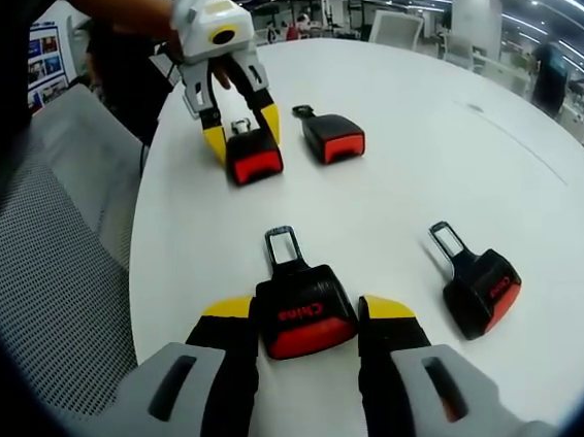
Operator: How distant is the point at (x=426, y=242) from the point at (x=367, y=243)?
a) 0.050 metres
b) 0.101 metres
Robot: a
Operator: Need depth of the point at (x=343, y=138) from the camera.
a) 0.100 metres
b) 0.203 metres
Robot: b
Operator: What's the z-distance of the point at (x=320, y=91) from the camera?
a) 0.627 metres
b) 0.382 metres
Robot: b
